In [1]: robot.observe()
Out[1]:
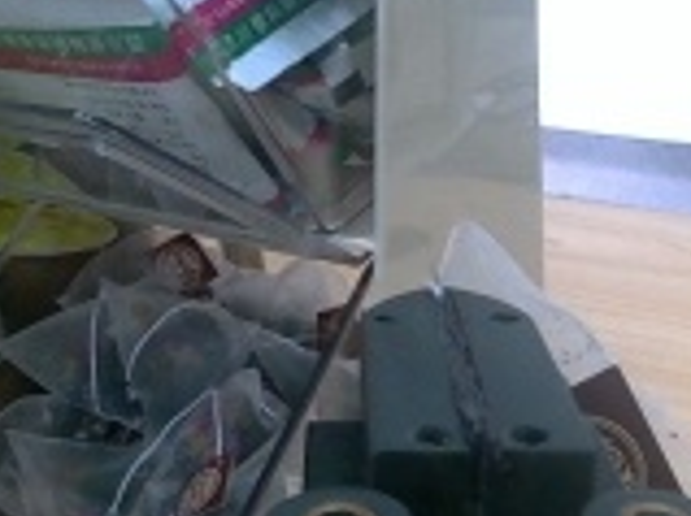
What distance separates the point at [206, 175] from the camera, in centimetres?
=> 22 centimetres
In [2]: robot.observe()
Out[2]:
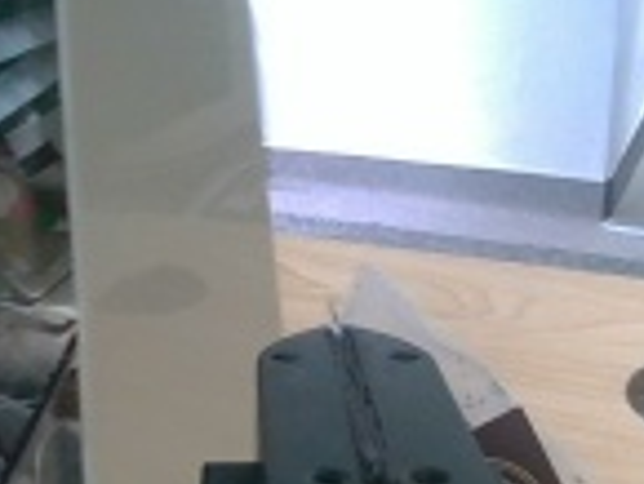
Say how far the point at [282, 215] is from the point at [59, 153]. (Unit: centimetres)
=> 176 centimetres
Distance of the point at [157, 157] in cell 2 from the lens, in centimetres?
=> 24 centimetres
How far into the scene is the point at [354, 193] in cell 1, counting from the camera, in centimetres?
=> 23 centimetres
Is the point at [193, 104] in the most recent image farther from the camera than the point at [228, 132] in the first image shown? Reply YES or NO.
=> YES
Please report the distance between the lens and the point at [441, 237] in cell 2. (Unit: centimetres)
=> 185 centimetres
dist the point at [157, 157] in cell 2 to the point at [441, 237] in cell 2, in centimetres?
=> 163 centimetres
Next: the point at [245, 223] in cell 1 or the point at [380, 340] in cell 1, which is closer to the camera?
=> The point at [380, 340] in cell 1
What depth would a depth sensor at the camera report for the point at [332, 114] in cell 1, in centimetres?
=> 22 centimetres
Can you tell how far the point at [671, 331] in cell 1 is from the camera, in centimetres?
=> 39 centimetres
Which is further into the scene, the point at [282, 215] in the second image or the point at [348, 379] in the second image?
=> The point at [282, 215] in the second image
